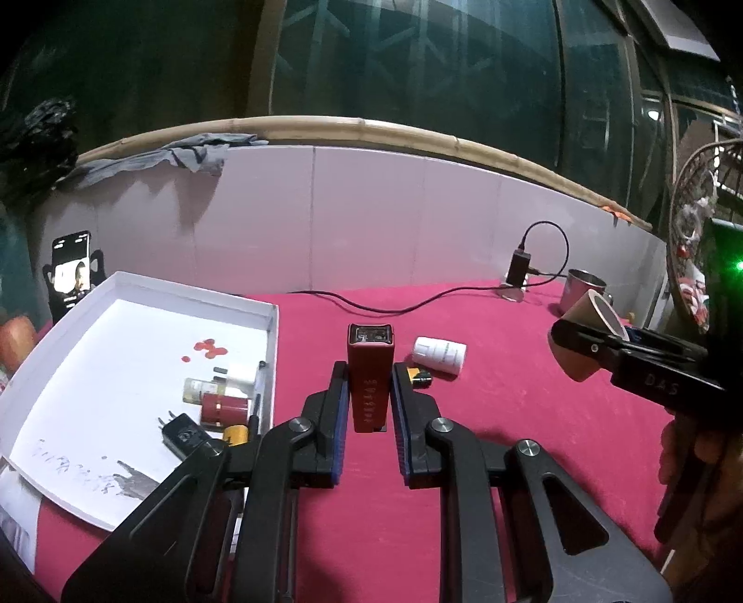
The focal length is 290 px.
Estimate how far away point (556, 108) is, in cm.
61.3
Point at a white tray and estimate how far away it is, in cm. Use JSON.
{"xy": [135, 331], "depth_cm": 26.5}
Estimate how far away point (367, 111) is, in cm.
57.8
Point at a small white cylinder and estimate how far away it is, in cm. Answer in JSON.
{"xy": [439, 355], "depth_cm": 31.6}
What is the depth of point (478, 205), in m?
0.539
